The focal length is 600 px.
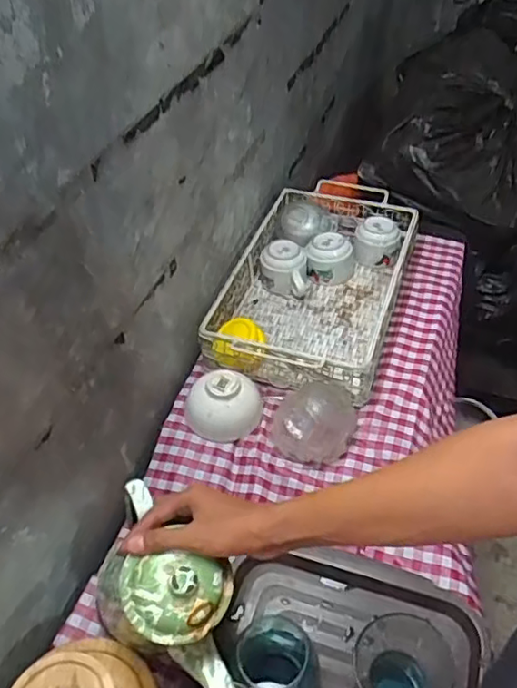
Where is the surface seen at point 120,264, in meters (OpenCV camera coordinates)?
(-0.155, -0.090, 0.688)

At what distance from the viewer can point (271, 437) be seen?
32.94 inches

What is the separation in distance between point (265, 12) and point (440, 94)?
0.471 metres

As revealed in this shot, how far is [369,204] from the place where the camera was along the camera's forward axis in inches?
43.58

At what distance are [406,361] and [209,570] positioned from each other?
1.654ft

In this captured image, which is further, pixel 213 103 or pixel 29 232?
pixel 213 103

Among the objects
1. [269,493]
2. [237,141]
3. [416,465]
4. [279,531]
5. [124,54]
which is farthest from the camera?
[237,141]

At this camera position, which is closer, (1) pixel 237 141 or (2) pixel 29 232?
(2) pixel 29 232

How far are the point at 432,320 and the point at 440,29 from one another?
3.974ft

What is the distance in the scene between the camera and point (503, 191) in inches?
46.29

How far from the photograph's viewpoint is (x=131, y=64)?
0.609 m

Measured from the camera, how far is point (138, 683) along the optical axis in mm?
642

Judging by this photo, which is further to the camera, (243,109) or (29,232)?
(243,109)

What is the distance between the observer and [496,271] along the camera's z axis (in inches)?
47.99

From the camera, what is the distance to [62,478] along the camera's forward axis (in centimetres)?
66.7

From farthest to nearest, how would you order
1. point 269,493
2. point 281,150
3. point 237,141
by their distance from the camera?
point 281,150
point 237,141
point 269,493

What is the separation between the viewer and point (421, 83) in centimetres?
121.3

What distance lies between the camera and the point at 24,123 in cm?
49.1

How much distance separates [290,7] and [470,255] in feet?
1.870

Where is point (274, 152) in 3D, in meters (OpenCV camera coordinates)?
(0.031, -0.355, 1.115)

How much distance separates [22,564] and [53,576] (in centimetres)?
7.0

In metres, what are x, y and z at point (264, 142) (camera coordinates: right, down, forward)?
(0.012, -0.354, 1.057)

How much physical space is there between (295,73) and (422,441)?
731 millimetres
